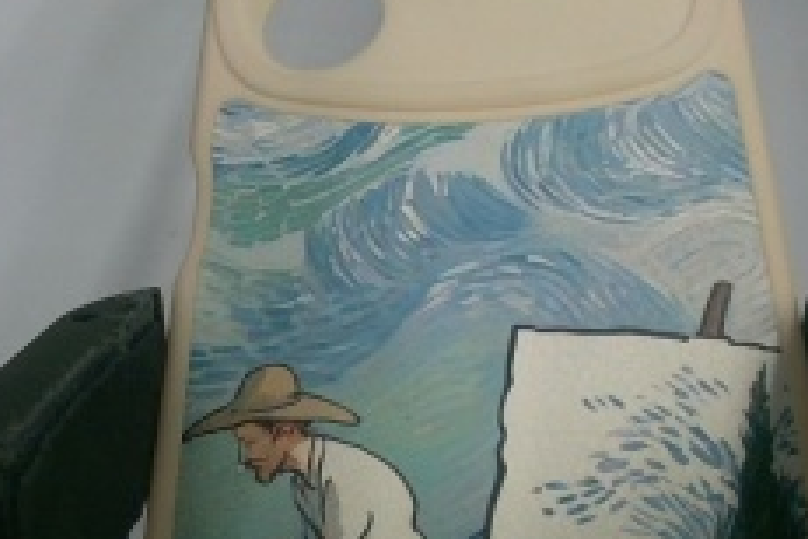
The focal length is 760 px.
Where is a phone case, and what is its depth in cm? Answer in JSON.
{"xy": [491, 502], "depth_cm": 7.8}
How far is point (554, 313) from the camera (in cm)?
8.5
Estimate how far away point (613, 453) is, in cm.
7.9
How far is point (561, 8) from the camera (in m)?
0.101
